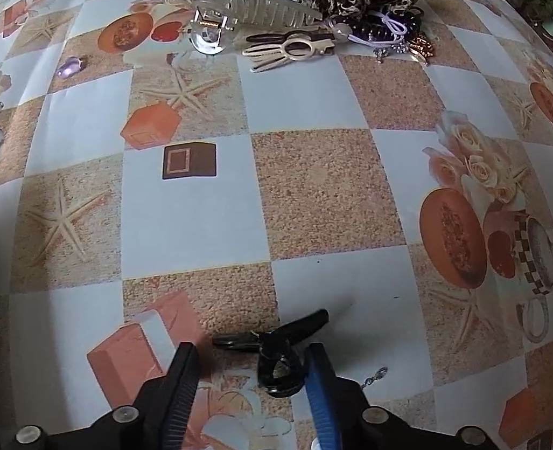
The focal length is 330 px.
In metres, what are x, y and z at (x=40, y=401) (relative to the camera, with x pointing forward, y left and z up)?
(0.103, 0.103, -0.075)

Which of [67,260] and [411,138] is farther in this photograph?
[411,138]

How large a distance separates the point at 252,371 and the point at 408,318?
0.071m

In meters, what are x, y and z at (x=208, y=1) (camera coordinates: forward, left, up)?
(0.170, 0.039, 0.141)

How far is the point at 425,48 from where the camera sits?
0.205 m

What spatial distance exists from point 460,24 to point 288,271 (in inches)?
11.66

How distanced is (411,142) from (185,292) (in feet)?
0.462

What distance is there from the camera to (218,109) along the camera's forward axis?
0.167m

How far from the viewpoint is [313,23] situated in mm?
196

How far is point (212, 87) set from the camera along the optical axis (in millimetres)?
173

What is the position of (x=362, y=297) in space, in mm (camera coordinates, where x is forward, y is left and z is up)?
(135, -37, -30)

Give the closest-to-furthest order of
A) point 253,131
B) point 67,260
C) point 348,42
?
point 67,260, point 253,131, point 348,42

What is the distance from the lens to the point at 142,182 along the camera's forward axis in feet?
0.482

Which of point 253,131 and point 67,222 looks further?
point 253,131

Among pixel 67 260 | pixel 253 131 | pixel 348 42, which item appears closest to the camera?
pixel 67 260

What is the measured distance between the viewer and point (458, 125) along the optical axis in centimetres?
18.3

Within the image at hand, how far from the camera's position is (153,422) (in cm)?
6.6

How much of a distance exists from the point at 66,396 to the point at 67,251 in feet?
0.216

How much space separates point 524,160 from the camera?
0.596ft

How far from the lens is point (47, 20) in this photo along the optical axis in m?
0.207

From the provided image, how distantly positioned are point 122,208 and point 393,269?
12.6cm

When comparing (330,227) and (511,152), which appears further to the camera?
(511,152)

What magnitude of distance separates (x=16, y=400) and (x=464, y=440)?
17.3 cm
